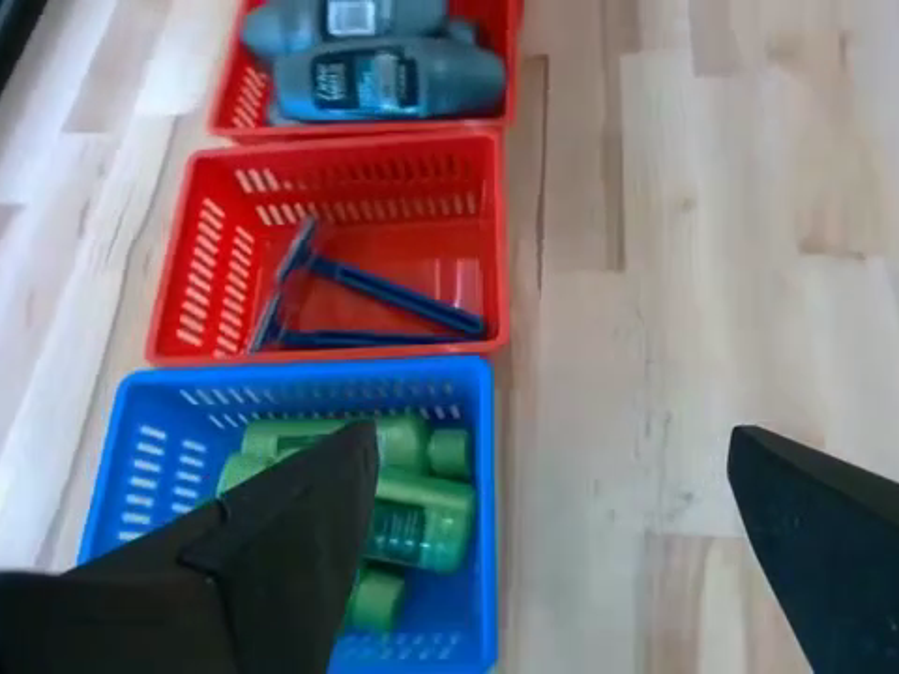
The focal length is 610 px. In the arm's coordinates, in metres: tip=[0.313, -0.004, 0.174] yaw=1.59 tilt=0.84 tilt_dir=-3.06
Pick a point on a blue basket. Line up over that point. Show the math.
Blue basket: at (148, 467)
Where the gripper would land: (550, 576)
Offset right in the image ≈ -0.164 m
Offset up in the image ≈ 0.037 m
Image right, in the arm's axes = (cos(yaw), sin(yaw)) = (cos(1.59), sin(1.59)) = (-0.019, 1.000)
Image up, in the arm's axes = (-sin(yaw), cos(yaw)) = (-1.000, -0.019)
Move = offset right × image right + offset up × image up = -0.164 × (-0.019, 1.000) + 0.037 × (-1.000, -0.019) = (-0.034, -0.165) m
New position = tip + move = (0.313, -0.004) + (-0.034, -0.165) = (0.279, -0.169) m
Length of the move = √((-0.034)² + (-0.165)²) = 0.168 m
Lined up already (within 0.02 m)? 0.168 ≥ 0.02, so no
